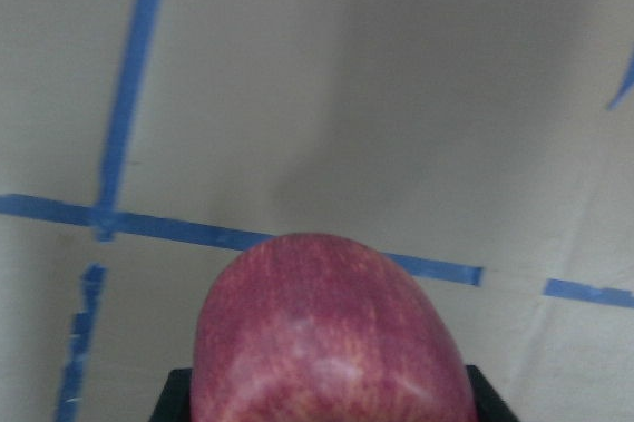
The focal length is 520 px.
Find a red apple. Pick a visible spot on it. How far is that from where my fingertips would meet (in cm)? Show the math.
Where the fingertips would meet: at (321, 387), depth ≈ 16.0 cm
Red apple: at (329, 366), depth ≈ 12.1 cm
Ahead = object depth - fingertip depth = 12.1 - 16.0 = -3.9 cm
Right of the fingertips ≈ -0.1 cm
Down from the fingertips ≈ -1.9 cm
Distance = √(ahead² + right² + down²) = √((-3.9)² + (-0.1)² + (-1.9)²) = 4.3 cm
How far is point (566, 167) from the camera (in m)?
0.264
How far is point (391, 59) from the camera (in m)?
0.236
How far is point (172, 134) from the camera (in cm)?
22.8
